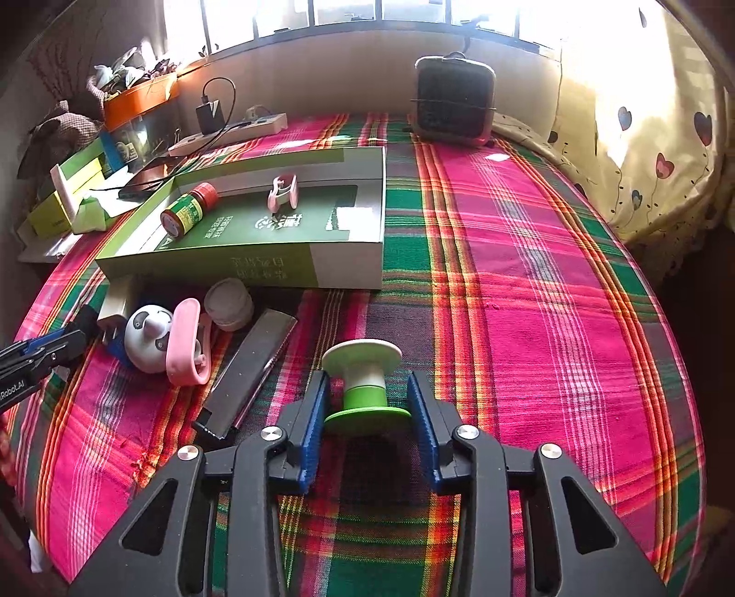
estimated depth of the green-and-white spool (mm) = 106
dark flat bar (x, y) = [253, 368]
